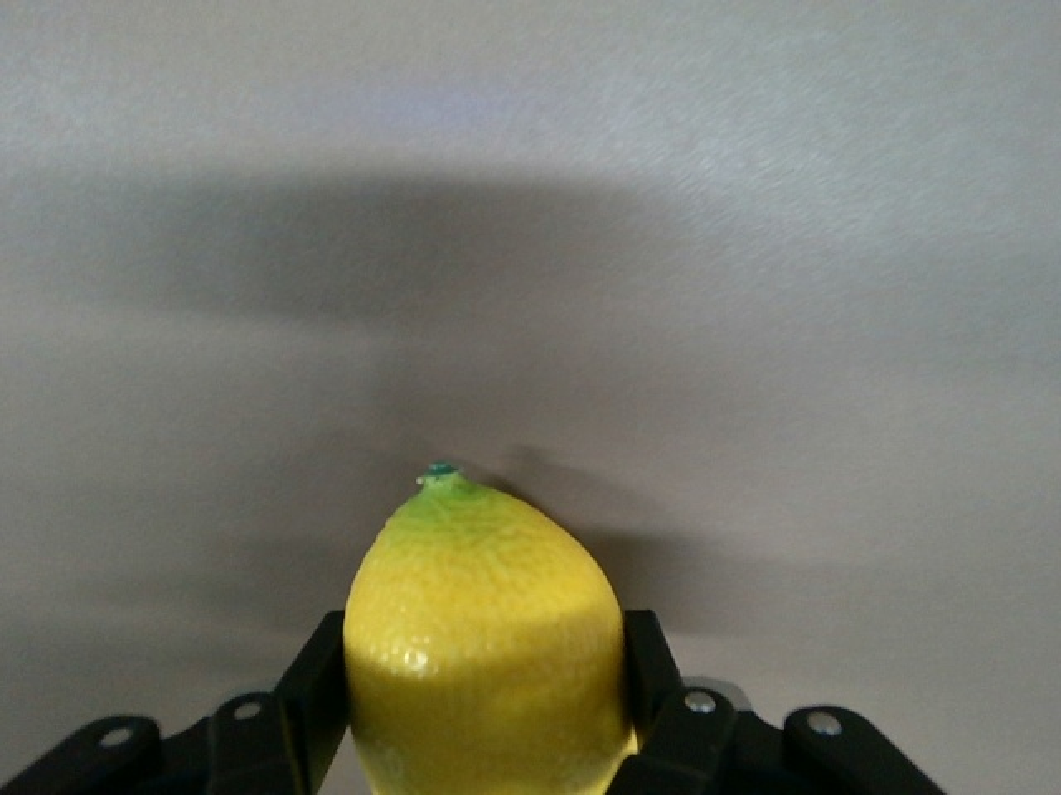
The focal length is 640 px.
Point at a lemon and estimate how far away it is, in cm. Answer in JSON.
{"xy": [484, 621], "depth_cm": 12.0}
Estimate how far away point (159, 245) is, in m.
0.14
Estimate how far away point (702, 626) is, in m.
0.17
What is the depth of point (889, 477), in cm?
15.2
